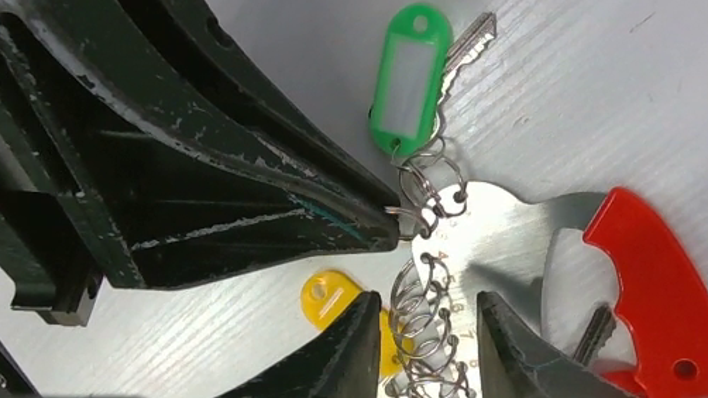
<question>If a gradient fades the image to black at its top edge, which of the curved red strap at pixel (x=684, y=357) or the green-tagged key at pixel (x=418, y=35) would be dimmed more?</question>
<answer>The green-tagged key</answer>
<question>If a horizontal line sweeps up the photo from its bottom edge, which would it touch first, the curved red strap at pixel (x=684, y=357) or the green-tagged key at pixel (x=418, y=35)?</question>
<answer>The curved red strap</answer>
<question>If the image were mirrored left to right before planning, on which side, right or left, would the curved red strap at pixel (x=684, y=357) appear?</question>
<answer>Left</answer>
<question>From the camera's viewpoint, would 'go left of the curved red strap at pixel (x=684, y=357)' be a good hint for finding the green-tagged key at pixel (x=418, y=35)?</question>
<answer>Yes</answer>
